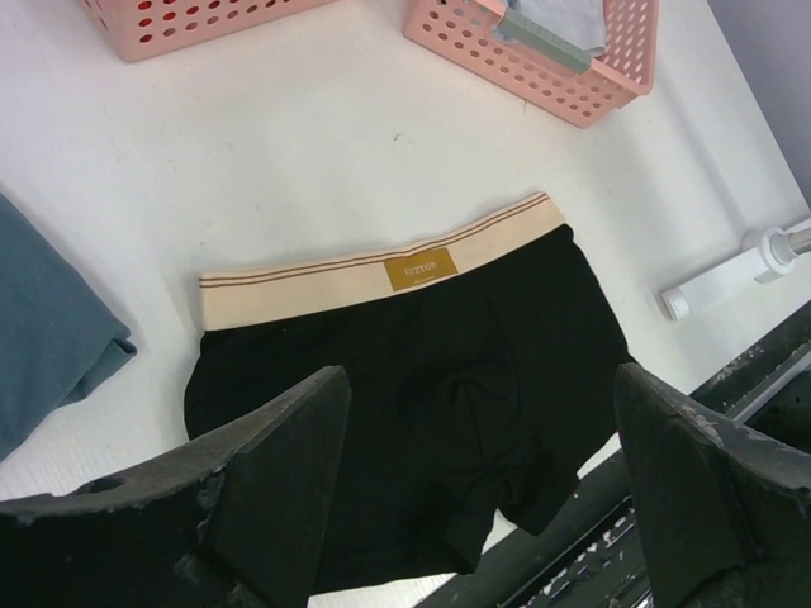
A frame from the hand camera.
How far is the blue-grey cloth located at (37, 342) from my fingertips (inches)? Around 10.0 inches
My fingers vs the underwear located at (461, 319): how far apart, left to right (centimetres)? 1.6 centimetres to the left
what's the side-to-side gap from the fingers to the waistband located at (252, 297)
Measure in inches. 5.7 inches to the left
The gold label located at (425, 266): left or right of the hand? Left
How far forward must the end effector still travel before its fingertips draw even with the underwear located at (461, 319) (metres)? Around 0.171 metres
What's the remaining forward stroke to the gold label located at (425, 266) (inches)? Around 7.9 inches
